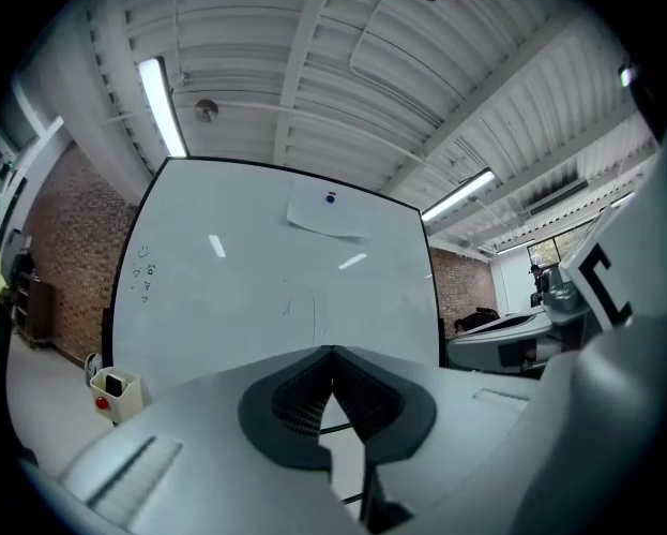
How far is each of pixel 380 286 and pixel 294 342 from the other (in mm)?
337

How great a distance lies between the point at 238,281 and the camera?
38.6 centimetres

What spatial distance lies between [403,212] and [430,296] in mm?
411

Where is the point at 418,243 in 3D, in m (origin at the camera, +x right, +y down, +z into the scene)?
(0.398, -0.111, 0.709)

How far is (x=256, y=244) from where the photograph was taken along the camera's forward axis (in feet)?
1.42

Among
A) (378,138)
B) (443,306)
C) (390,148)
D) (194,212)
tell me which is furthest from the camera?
(443,306)

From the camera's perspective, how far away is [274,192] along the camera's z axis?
19.64 inches

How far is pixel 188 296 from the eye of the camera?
0.32 meters

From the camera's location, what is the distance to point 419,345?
0.56m

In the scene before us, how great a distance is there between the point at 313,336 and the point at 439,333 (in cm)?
57.3

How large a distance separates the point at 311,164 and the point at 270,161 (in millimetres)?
497

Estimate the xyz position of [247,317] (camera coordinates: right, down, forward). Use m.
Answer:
(-0.217, 0.129, 0.372)

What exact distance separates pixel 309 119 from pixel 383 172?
1104mm

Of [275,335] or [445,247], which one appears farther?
[445,247]

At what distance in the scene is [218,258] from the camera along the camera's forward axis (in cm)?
38.0

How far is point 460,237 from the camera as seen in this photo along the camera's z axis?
3388 mm

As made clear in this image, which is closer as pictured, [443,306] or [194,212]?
[194,212]

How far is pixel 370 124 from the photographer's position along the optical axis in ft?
4.14

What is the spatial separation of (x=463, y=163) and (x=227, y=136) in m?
2.79

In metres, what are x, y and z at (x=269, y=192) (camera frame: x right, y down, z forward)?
(-0.215, -0.253, 0.491)

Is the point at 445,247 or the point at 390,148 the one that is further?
the point at 445,247

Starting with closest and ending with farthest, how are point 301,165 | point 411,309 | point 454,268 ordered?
1. point 411,309
2. point 301,165
3. point 454,268

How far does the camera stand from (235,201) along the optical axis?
43.7cm
